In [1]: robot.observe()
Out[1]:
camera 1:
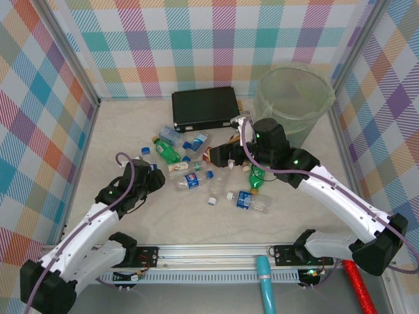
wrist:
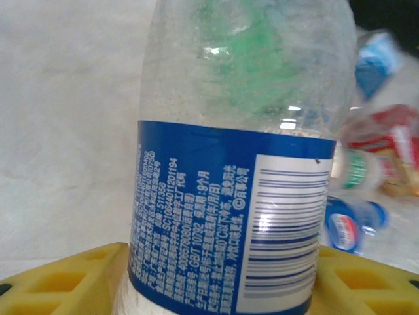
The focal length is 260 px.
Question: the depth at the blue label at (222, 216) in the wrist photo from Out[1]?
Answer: 2.0 inches

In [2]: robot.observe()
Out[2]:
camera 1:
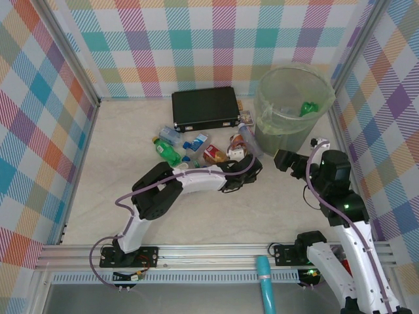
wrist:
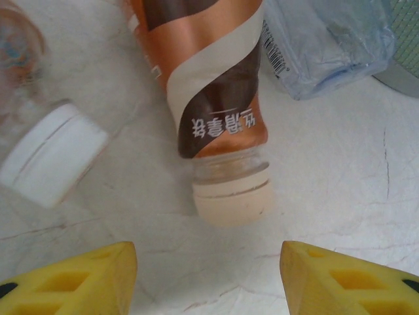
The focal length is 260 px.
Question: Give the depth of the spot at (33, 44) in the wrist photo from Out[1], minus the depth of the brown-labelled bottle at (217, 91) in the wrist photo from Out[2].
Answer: 4.1 inches

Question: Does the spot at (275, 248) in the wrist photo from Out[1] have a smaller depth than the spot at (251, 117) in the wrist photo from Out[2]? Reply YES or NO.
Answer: YES

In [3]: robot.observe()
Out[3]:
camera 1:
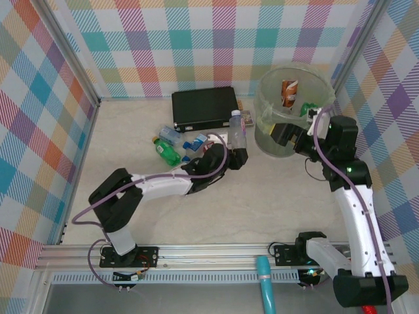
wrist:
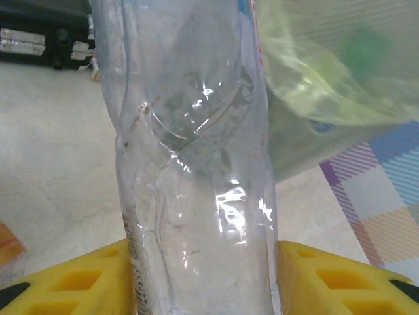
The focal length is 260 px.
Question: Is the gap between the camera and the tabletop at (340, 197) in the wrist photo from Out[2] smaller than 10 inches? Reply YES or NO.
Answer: YES

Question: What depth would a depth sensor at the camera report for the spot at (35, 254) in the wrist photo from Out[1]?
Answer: 6.7 inches

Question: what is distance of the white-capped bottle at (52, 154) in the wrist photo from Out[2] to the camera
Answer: 2.7 inches

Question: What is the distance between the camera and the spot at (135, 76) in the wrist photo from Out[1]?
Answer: 8.5 inches

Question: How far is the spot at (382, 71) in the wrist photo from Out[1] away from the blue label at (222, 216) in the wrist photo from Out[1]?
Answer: 11.1 inches

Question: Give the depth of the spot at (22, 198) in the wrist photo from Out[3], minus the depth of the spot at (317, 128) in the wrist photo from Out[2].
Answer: 2.0 inches

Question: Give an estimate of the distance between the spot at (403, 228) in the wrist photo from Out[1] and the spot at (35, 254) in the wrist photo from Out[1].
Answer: 14.7 inches

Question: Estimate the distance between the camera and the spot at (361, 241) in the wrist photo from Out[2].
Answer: 5.9 inches

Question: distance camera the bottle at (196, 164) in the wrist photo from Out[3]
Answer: 2.7 inches

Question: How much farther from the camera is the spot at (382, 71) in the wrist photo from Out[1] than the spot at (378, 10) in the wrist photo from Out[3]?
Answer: 4.9 inches

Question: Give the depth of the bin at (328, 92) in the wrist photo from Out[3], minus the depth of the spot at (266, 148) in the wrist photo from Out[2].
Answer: 1.2 inches

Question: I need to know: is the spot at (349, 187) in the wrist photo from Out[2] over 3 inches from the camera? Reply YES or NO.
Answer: YES

